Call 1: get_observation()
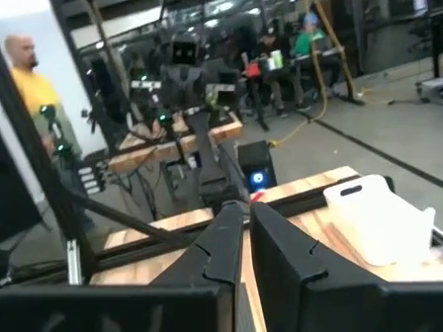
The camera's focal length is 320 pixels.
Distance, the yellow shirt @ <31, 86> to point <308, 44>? 364cm.
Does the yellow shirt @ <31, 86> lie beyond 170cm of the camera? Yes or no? Yes.
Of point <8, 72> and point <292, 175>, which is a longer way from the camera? Point <292, 175>.
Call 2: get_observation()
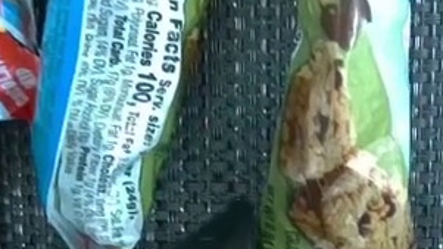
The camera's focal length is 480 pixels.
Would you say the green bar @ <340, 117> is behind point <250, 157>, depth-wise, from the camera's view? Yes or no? No.
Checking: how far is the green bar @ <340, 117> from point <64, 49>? 5cm.
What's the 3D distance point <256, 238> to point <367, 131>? 3cm.
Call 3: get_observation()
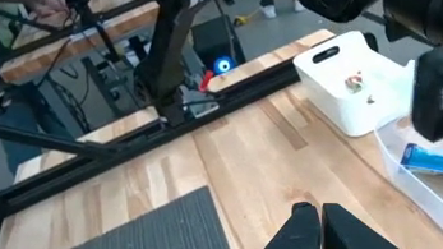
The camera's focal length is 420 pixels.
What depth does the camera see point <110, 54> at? 175cm.
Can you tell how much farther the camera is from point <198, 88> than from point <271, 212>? 31cm.
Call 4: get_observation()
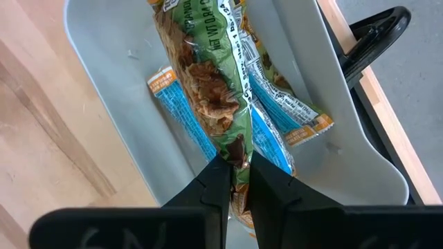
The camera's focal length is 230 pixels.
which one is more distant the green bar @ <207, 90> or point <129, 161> Point <129, 161>.
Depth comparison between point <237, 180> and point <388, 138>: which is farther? Point <388, 138>.
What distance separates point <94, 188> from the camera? 21cm.
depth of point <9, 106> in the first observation 62cm.
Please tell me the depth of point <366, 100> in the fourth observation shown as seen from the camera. 18cm.
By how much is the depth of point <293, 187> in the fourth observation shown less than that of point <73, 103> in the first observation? 278cm.
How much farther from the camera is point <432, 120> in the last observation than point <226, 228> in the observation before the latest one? 49cm.
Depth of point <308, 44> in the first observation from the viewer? 453cm.
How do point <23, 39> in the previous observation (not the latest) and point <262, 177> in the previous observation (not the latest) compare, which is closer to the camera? Point <262, 177> in the previous observation (not the latest).
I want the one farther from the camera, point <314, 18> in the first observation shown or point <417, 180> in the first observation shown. Point <314, 18> in the first observation shown.
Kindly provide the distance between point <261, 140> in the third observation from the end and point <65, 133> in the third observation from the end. 4cm.
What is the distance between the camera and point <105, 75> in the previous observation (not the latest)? 308cm.
